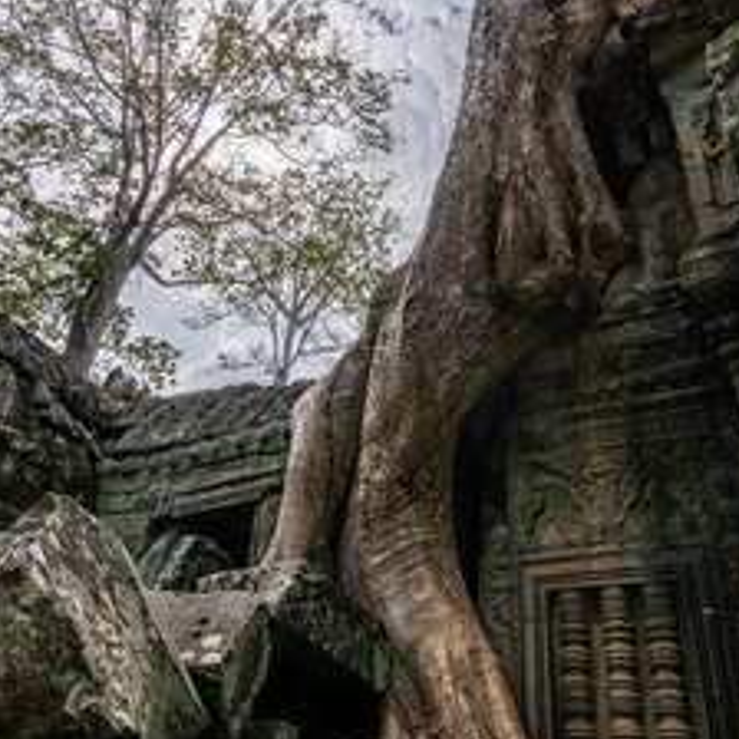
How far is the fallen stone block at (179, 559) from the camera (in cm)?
343.6
